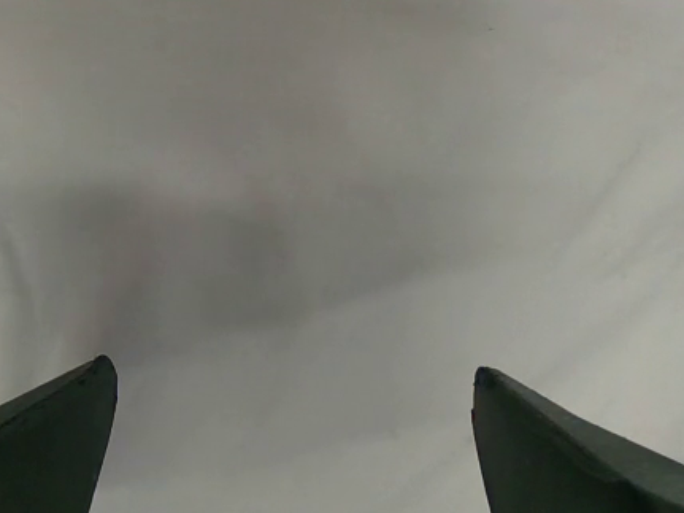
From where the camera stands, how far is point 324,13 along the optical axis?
0.193 metres

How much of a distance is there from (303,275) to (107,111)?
0.082 metres

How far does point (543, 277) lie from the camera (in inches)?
10.20

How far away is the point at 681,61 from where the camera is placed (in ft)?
0.834

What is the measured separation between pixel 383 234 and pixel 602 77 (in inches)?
4.07

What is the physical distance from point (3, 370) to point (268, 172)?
0.103 m

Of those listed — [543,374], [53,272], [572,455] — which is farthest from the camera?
[543,374]

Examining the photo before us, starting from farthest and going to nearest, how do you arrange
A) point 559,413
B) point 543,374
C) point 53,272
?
point 543,374 > point 53,272 > point 559,413

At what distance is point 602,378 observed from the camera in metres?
0.292

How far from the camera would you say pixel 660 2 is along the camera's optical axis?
0.242m

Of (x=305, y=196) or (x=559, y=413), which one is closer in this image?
(x=559, y=413)

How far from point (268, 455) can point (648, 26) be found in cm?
21.6

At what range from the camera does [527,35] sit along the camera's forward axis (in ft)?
0.733

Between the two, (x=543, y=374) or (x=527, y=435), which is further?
(x=543, y=374)

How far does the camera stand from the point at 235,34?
7.26 inches

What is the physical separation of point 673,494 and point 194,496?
0.189 m

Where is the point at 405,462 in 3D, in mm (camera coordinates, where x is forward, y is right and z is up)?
(261, 27, -88)

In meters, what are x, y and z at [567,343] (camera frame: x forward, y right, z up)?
(0.276, 0.100, -0.039)

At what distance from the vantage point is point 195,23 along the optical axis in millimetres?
179

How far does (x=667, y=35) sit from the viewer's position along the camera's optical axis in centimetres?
24.8

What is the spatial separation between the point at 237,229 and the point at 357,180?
44mm

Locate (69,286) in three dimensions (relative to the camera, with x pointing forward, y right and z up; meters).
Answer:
(0.186, -0.083, -0.009)

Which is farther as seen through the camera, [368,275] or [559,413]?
[368,275]
